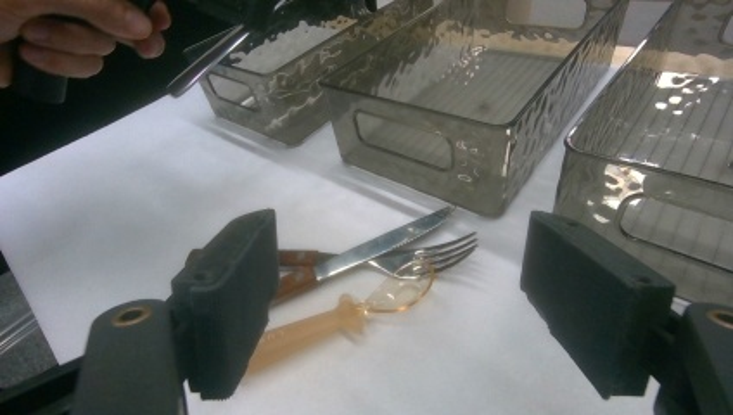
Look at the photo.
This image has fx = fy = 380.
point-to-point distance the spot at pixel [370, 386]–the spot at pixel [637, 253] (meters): 0.156
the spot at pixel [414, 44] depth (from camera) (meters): 0.364
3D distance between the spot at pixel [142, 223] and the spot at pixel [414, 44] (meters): 0.298
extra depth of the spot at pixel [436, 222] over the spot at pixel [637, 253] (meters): 0.062
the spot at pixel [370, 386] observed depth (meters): 0.194
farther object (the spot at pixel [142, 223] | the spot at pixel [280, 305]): spot at pixel [142, 223]
